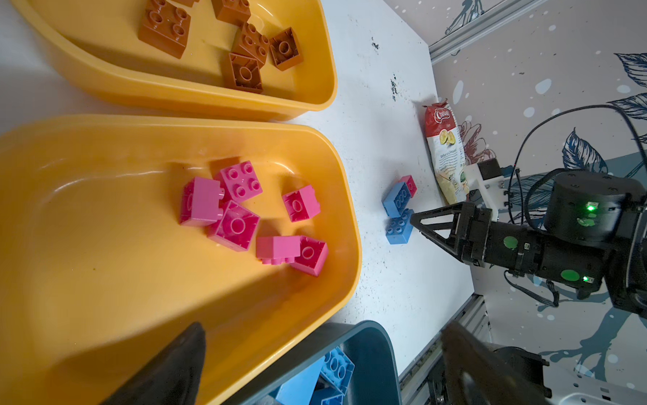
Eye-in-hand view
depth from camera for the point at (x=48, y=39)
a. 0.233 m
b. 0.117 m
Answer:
b
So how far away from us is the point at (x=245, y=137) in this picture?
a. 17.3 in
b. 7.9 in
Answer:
b
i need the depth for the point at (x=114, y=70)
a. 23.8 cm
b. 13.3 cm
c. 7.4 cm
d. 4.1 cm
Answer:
b
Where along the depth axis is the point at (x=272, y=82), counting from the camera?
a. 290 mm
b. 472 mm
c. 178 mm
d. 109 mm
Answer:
a
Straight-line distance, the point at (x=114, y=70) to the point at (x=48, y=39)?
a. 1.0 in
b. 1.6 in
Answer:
a
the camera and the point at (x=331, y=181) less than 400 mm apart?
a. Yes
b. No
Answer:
a
